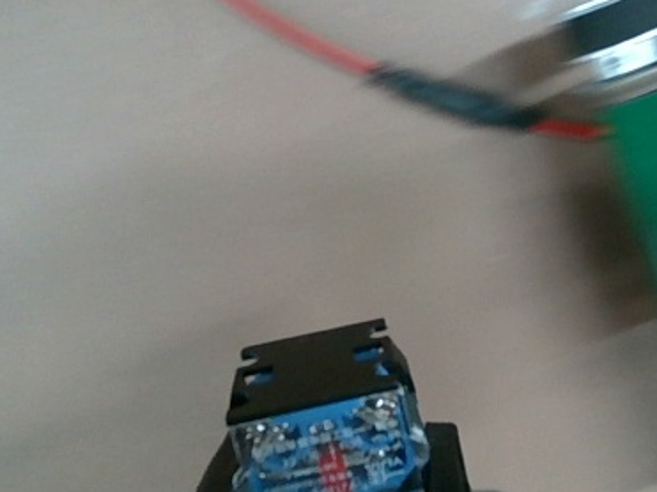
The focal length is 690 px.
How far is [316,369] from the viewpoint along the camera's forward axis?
139mm

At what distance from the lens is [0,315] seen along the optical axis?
0.28 m

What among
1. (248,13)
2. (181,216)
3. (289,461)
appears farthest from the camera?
(181,216)

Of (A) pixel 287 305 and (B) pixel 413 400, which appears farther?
(A) pixel 287 305

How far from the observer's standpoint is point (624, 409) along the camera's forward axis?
0.884 ft

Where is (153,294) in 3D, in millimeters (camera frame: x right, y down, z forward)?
(-66, 18, 269)

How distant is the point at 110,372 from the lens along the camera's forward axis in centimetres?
28.1

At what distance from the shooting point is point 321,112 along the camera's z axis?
0.24 m

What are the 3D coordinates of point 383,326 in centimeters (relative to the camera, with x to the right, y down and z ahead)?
(1.2, 1.8, 15.5)

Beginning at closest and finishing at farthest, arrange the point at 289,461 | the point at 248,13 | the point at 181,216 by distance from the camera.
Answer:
the point at 289,461, the point at 248,13, the point at 181,216

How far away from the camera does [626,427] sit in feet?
0.89

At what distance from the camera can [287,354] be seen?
14.8 centimetres

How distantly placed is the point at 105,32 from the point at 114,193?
5.8cm

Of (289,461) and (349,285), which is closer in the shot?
(289,461)

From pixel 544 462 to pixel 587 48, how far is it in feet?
0.58

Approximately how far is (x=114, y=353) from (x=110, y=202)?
0.06 metres

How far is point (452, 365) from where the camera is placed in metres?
0.27

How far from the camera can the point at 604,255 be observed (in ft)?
0.82

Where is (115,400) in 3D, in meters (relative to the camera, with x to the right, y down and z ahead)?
(-0.084, 0.061, 0.284)

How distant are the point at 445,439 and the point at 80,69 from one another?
0.593 feet

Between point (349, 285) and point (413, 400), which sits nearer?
point (413, 400)

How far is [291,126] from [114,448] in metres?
0.15

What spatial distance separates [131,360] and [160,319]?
0.070 feet
